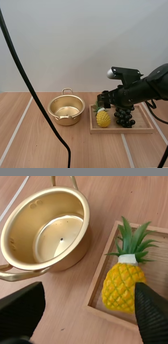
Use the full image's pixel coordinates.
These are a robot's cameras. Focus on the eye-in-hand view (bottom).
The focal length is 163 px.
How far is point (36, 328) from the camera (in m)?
0.268
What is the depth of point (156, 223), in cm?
29.9
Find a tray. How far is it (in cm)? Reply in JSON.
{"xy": [165, 264], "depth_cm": 25.3}
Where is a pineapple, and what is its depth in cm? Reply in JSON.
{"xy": [121, 285], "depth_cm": 19.9}
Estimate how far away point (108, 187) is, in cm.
36.9
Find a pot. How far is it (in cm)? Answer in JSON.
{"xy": [20, 232], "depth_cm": 31.3}
